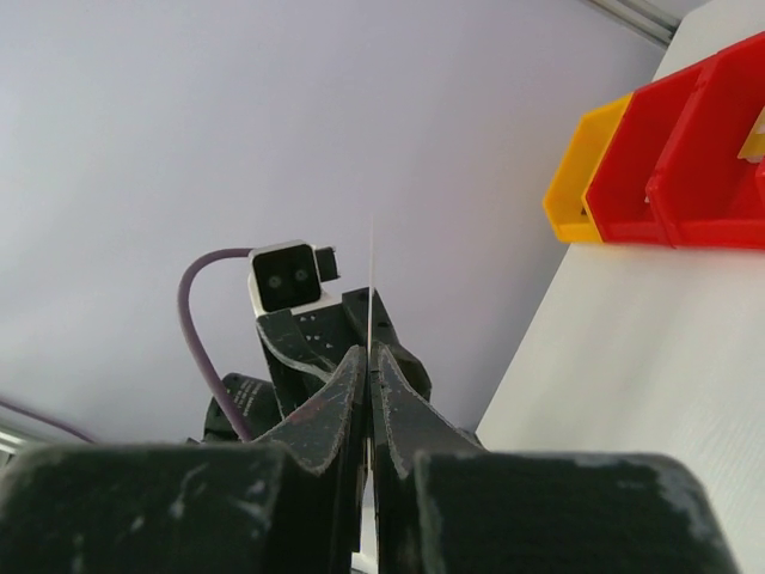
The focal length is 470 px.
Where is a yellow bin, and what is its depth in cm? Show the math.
Position in the image: (564, 203)
Edges: (568, 241), (595, 109)
Size in pixels = √((595 − 568)² + (241 − 109)²) = 135 px
True size ≈ 19.1 cm
Distance = focal length × true size ÷ size in pixels = 470 × 19.1 ÷ 135 = 66.5 cm
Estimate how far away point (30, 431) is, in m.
0.748
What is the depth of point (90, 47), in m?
0.672
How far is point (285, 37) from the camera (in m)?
0.697
